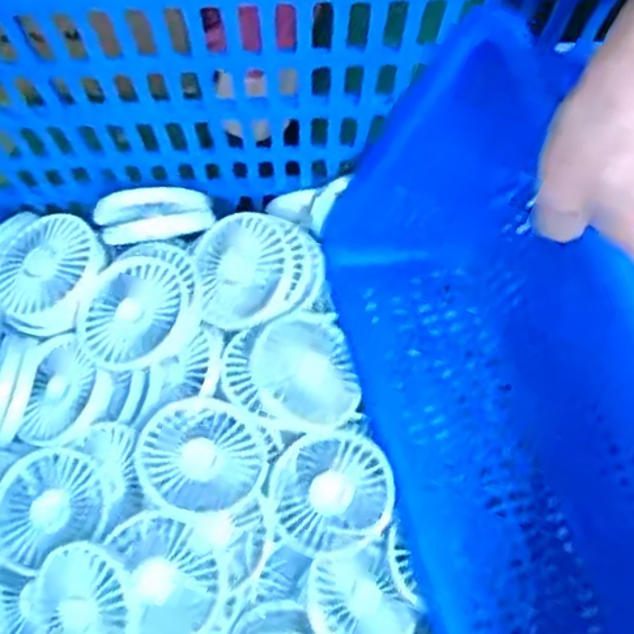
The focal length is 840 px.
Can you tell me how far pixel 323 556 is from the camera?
1.903ft

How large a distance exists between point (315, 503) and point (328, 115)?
0.266 metres

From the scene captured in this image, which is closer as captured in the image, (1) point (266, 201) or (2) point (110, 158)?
(2) point (110, 158)

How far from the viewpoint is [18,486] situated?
1.985ft

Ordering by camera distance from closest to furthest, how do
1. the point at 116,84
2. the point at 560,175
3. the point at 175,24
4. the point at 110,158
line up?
the point at 560,175, the point at 175,24, the point at 116,84, the point at 110,158

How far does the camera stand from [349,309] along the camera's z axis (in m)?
0.642

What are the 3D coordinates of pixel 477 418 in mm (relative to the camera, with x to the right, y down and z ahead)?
(117, 74, 622)

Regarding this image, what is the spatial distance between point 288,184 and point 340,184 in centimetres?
4.4

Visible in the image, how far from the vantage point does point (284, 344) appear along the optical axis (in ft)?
2.020

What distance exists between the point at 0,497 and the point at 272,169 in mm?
303

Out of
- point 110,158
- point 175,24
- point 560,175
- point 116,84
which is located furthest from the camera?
point 110,158

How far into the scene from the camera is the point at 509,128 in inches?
20.51

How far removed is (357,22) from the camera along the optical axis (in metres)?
0.439

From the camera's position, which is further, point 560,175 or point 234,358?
point 234,358

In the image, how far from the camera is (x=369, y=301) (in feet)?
2.110

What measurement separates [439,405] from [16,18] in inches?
15.11

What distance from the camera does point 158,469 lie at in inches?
22.65

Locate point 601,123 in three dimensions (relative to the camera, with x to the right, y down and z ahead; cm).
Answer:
(11.1, -7.6, 33.1)

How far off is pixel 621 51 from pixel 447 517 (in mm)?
374

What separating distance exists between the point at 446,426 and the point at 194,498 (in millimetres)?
188

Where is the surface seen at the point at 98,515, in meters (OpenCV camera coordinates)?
(-0.152, 0.138, 0.588)

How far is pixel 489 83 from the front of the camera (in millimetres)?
486

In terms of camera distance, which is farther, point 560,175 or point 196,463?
point 196,463
